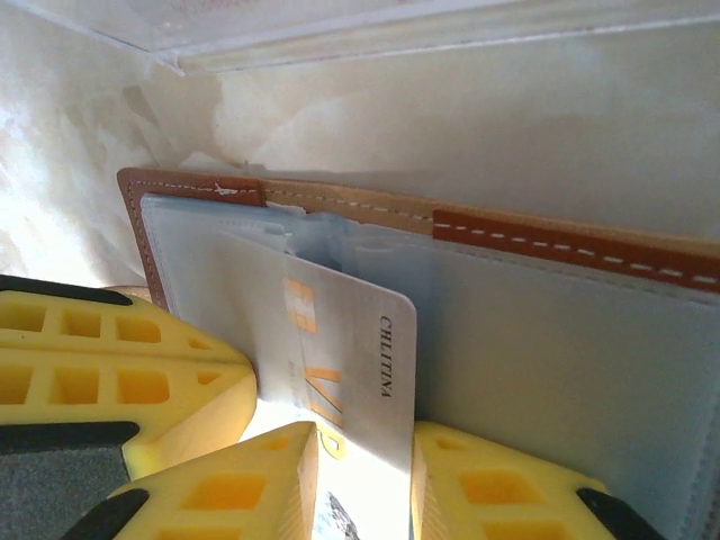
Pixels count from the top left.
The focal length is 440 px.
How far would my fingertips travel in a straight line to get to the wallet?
0.048 m
